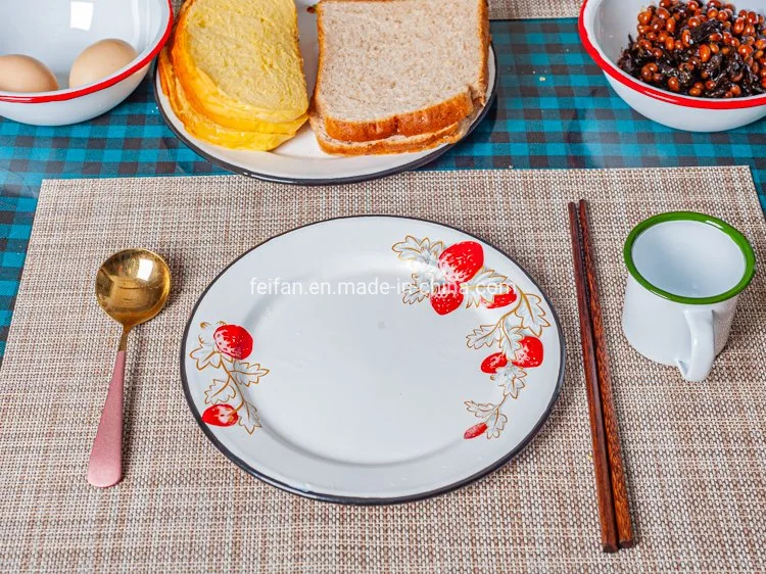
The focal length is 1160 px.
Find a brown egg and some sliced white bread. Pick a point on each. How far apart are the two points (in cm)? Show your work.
Brown egg: pixel (100, 61), depth: about 80.1 cm
Sliced white bread: pixel (390, 141), depth: about 77.8 cm
Gap in the image plane: about 20.8 cm
Depth gap = 80.1 - 77.8 = 2.3 cm
Distance = sqrt(gap in the image plane^2 + depth gap^2) = sqrt(20.8^2 + 2.3^2) = 20.9 cm
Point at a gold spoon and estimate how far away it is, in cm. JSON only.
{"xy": [127, 306], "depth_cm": 69.9}
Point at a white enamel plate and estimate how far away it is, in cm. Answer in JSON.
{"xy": [371, 361], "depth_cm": 66.8}
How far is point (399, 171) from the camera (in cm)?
76.0
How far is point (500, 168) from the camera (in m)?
0.783
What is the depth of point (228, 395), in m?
0.647
